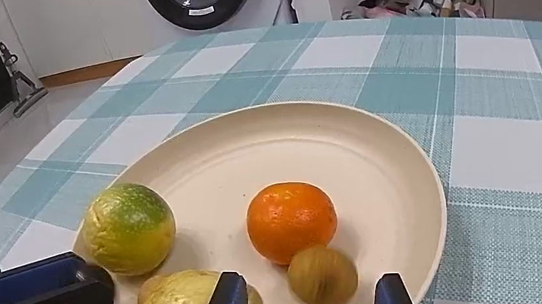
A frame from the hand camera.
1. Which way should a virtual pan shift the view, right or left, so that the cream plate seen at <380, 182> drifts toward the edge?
left
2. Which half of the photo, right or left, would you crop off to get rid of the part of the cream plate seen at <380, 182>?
right
